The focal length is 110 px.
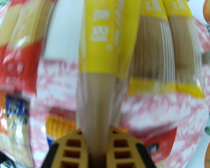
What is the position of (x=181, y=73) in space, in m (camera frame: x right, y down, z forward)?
(0.128, -0.009, 0.130)

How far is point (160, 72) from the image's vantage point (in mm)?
137

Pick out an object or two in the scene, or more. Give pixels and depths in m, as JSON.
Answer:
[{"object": "yellow spaghetti pack", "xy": [105, 49], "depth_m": 0.057}]

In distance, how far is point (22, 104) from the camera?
0.705 ft

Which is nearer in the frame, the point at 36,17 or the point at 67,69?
the point at 36,17

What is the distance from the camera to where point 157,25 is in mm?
139

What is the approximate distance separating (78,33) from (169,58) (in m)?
0.15

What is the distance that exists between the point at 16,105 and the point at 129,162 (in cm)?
27.3

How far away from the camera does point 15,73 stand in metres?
0.14

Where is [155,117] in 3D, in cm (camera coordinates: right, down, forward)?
(13.9, 9.3, 22.7)

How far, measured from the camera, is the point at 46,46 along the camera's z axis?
0.17 meters

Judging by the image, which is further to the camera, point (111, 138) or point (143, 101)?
point (143, 101)

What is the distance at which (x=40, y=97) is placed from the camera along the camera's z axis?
0.773ft

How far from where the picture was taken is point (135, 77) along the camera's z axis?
5.55 inches

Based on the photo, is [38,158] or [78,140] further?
[38,158]

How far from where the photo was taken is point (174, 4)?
129 mm

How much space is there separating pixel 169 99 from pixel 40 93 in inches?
12.55

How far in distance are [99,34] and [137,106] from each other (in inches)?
8.30
